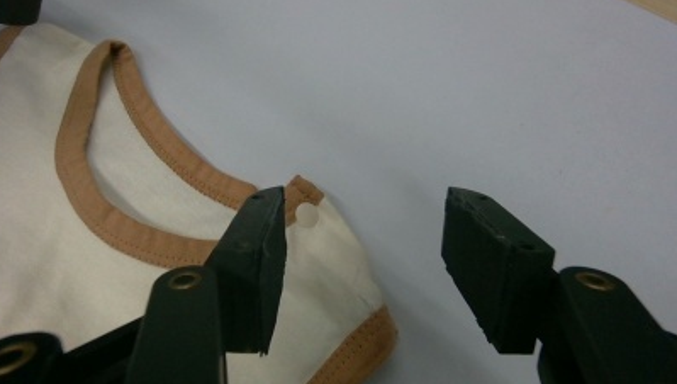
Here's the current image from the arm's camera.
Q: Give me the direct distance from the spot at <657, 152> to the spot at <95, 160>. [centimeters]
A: 23.9 centimeters
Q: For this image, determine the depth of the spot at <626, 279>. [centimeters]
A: 13.9 centimeters
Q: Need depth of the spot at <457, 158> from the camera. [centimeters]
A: 15.7 centimeters
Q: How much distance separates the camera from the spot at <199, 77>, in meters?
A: 0.169 meters
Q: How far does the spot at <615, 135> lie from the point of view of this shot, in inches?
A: 6.5 inches
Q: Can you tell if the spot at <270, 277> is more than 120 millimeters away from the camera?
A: No
